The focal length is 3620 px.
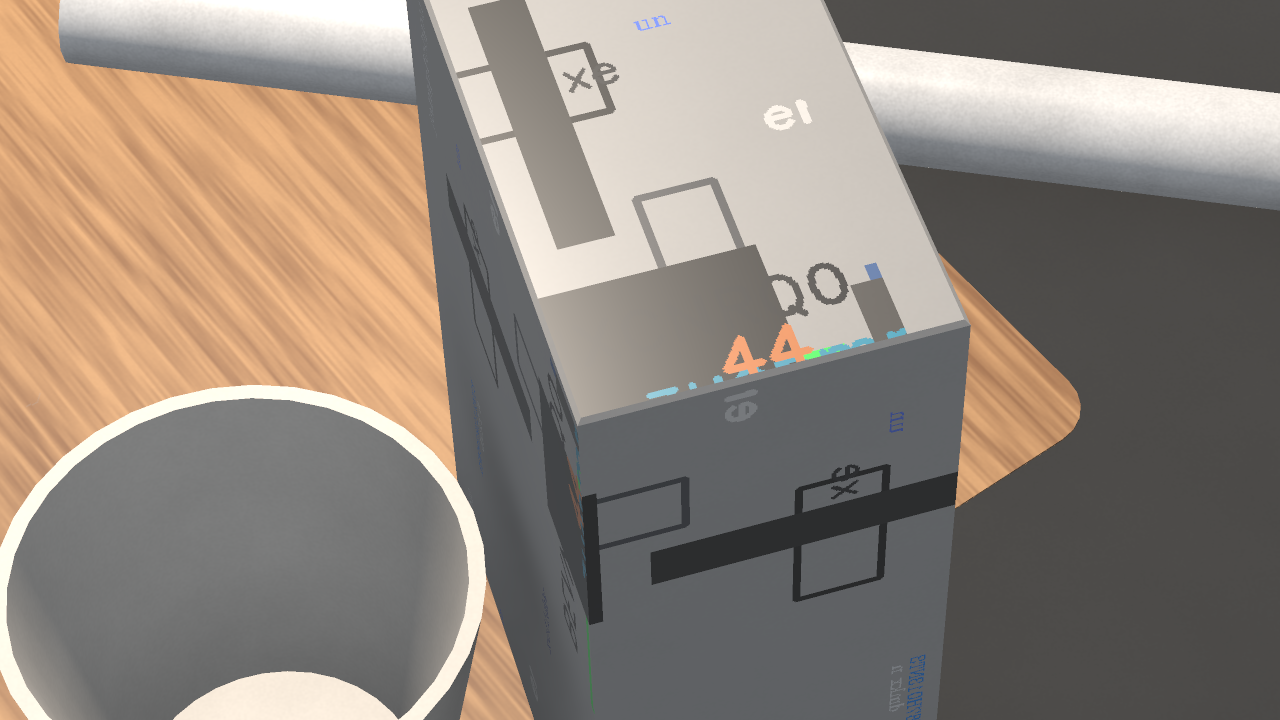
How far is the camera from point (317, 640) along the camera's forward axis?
0.698 m

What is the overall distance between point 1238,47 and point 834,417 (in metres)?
0.275

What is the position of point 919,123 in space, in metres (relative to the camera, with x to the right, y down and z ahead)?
(0.059, -0.050, 0.764)

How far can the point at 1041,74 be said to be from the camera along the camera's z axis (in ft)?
2.509

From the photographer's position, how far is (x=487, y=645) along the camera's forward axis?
0.712 m

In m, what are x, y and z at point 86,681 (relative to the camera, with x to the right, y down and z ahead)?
(-0.102, 0.059, 0.666)

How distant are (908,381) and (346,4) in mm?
259

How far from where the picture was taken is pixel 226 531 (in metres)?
0.677

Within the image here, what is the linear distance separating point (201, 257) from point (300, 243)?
0.070ft

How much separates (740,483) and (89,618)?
0.510ft

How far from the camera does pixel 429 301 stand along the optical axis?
76.4 cm

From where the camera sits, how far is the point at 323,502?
670 millimetres

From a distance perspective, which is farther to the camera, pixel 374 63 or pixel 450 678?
pixel 374 63

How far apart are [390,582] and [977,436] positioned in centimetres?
13.5

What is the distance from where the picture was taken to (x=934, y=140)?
2.510 feet

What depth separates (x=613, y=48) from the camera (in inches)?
23.02

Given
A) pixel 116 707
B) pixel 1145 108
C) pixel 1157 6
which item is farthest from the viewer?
pixel 1157 6

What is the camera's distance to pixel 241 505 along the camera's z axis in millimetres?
673

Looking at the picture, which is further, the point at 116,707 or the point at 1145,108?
the point at 1145,108

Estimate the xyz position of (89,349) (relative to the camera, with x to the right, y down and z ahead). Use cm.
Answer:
(-11.5, -0.2, 75.8)

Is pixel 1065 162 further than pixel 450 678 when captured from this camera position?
Yes

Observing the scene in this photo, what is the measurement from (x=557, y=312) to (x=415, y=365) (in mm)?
204

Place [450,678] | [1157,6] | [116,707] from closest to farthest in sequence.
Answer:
[450,678]
[116,707]
[1157,6]
